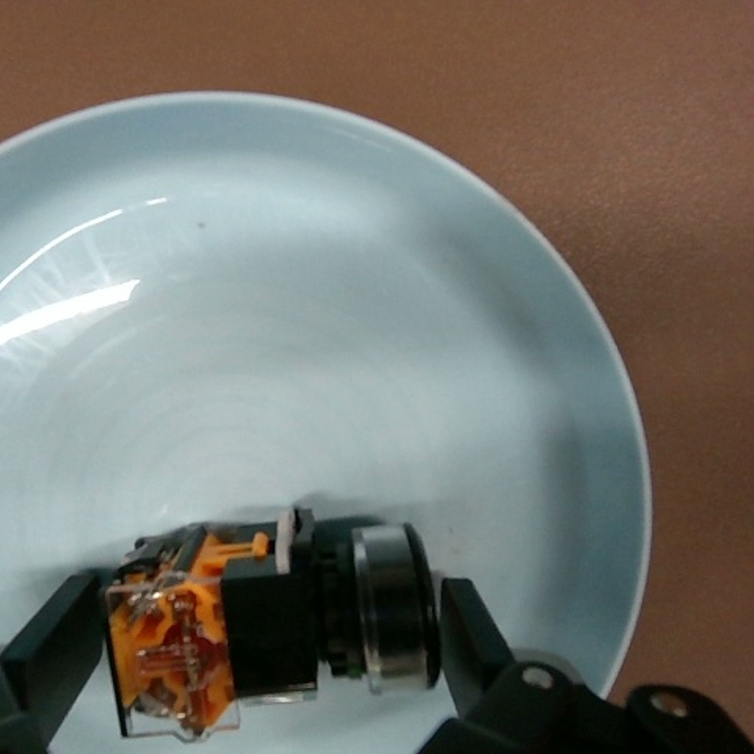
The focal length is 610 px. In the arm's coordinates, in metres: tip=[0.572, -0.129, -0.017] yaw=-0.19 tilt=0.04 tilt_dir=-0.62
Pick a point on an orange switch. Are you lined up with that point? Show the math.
Orange switch: at (274, 630)
Spot straight below the gripper: (270, 613)
Error right in the image ≈ 0.003 m
Error up in the image ≈ 0.018 m (as if seen from straight overhead; perspective puts the point's pixel below the landing spot)
Image right, in the arm's axes = (cos(yaw), sin(yaw)) = (cos(-0.19), sin(-0.19)) = (0.982, -0.189)
Image up, in the arm's axes = (-sin(yaw), cos(yaw)) = (0.189, 0.982)
Move = error right * image right + error up * image up = 0.003 * (0.982, -0.189) + 0.018 * (0.189, 0.982) = (0.006, 0.017) m
Target = tip + move = (0.572, -0.129) + (0.006, 0.017) = (0.578, -0.112) m
Length of the move = sqrt(0.006^2 + 0.017^2) = 0.018 m
Lined up (within 0.02 m)? 0.018 < 0.02, so yes
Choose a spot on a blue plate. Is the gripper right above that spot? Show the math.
Blue plate: at (461, 283)
Spot straight below the gripper: (270, 613)
Error right in the image ≈ 0.046 m
Error up in the image ≈ 0.086 m
Image right, in the arm's axes = (cos(yaw), sin(yaw)) = (cos(-0.19), sin(-0.19)) = (0.982, -0.189)
Image up, in the arm's axes = (-sin(yaw), cos(yaw)) = (0.189, 0.982)
Move = error right * image right + error up * image up = 0.046 * (0.982, -0.189) + 0.086 * (0.189, 0.982) = (0.061, 0.076) m
Target = tip + move = (0.572, -0.129) + (0.061, 0.076) = (0.633, -0.053) m
Length of the move = sqrt(0.061^2 + 0.076^2) = 0.097 m
Lined up (within 0.02 m)? 0.097 >= 0.02, so no
